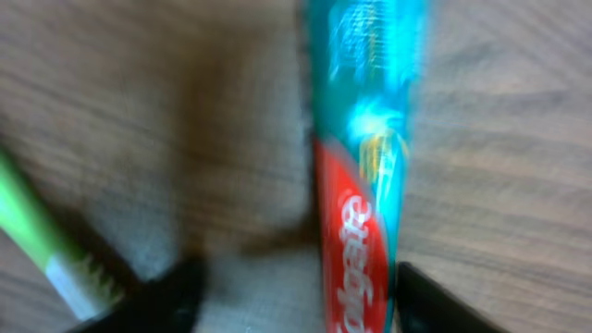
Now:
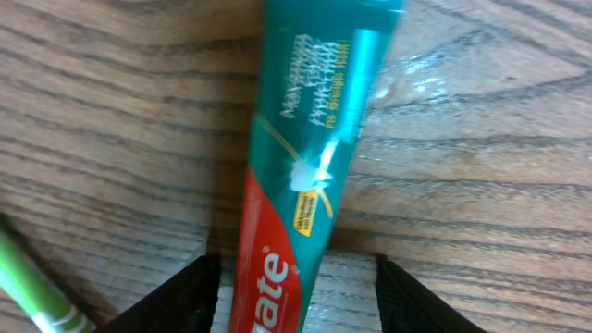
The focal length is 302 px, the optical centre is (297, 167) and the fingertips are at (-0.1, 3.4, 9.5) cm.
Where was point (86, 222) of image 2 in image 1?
[107, 182]
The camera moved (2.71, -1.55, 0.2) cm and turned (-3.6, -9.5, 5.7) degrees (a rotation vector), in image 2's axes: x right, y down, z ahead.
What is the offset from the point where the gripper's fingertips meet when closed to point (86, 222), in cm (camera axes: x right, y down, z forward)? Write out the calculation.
Same point in image 1: (107, 182)
Lens distortion: small
With the camera's turn undone = (107, 182) rotated by (3.6, 9.5, -5.7) degrees = (172, 177)
Disparity in x = 172 - 86 = 86 px
Pixels from centre = 172 - 297 = -125 px
Depth = (focal length * move right - pixels from centre * move ahead) / disparity = (302 * 2.71 - (-125) * 0.2) / 86 = (818.42 - (-25)) / 86 = 843.42 / 86 = 9.8 cm
Right of the camera = (x - centre x) * depth / focal length = (86 - 297) * 9.8 / 302 = -6.8 cm
Down from the camera = (y - centre y) * depth / focal length = (222 - 167) * 9.8 / 302 = 1.8 cm
Offset = (right, down, depth) - fingertips = (-6.8, 1.8, 9.8) - (-0.1, 3.4, 9.5) = (-6.7, -1.6, 0.3) cm
Between the fingers? no
